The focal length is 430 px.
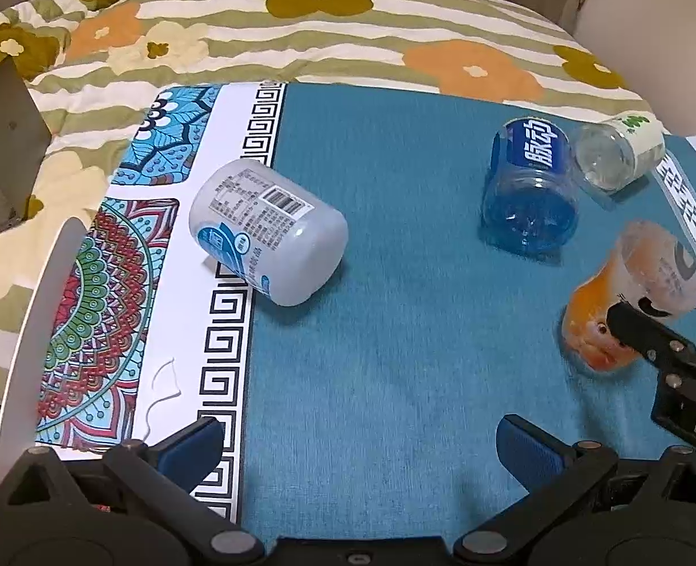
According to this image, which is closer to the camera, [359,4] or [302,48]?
[302,48]

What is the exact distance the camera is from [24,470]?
0.069m

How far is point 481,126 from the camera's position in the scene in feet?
1.203

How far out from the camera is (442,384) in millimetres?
229

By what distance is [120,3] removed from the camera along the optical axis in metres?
0.919

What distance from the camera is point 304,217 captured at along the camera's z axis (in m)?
0.209

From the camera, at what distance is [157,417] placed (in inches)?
8.11

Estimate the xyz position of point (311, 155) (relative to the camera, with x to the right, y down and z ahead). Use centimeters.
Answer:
(-2.9, -10.1, 32.4)

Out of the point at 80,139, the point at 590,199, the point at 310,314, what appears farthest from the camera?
the point at 80,139

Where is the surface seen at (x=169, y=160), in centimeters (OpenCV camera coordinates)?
(-14.4, -10.1, 31.4)

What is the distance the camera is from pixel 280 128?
13.39 inches

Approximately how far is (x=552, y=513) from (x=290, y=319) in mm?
196

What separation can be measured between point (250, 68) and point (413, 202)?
0.620m

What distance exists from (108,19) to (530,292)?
1.233 meters

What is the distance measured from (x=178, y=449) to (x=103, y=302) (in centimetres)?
17.3

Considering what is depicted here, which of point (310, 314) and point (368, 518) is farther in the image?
point (310, 314)

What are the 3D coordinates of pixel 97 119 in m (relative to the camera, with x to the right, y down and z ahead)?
(-0.460, -0.312, 0.647)

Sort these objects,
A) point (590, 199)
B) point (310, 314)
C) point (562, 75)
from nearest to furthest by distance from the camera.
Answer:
point (310, 314), point (590, 199), point (562, 75)

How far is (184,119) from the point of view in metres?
0.344

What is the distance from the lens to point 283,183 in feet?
0.743

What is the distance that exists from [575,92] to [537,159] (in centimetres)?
72.3

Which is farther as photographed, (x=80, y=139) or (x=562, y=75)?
(x=562, y=75)

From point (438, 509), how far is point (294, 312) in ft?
0.447
